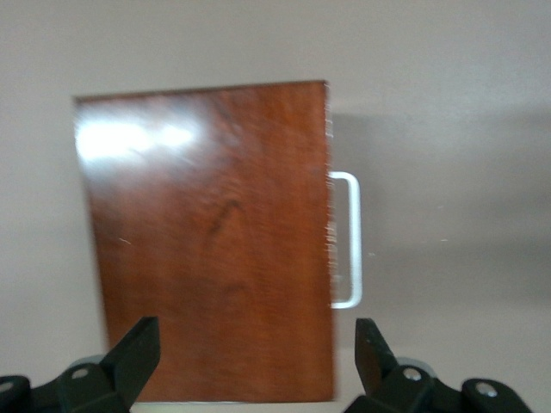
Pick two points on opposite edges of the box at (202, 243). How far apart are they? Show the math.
Real size ≈ 25.2 cm
Edges: (94, 247), (331, 240)
Size in pixels = √((331 - 94)² + (247 - 240)²) = 237 px
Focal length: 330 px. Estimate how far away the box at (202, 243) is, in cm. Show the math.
Distance from the camera = focal length × real size / size in pixels = 330 × 25.2 / 237 = 35.1 cm
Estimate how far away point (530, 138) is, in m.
0.521
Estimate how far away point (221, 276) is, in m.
0.352
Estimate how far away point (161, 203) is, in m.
0.345
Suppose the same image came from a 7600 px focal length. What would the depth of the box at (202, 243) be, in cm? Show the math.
Distance from the camera = focal length × real size / size in pixels = 7600 × 25.2 / 237 = 808.1 cm
